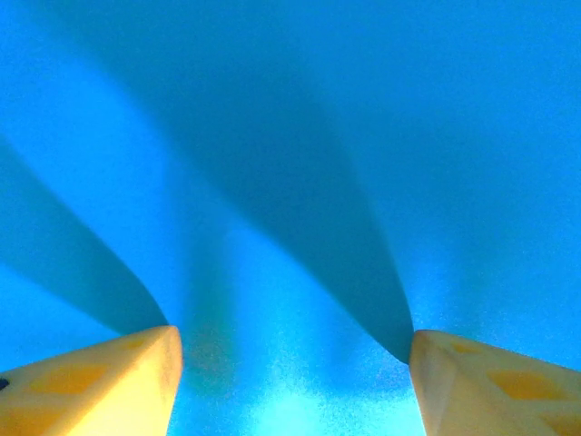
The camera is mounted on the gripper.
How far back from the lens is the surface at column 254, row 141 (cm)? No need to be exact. 8
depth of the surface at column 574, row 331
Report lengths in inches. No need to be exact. 3
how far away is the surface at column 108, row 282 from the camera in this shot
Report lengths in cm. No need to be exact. 9
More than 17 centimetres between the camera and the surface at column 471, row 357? No
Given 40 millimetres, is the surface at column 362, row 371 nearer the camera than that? No
